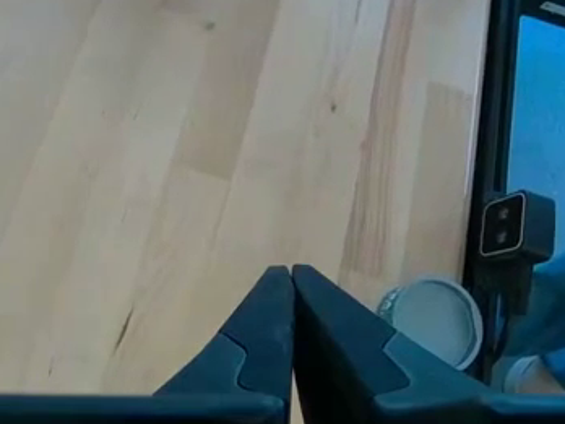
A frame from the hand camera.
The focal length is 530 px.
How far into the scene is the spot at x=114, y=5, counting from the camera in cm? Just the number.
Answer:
41.3
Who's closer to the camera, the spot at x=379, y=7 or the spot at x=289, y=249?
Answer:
spot at x=289, y=249
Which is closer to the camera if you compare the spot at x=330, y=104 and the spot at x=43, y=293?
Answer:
spot at x=43, y=293
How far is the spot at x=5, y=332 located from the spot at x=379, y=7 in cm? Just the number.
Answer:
39.9
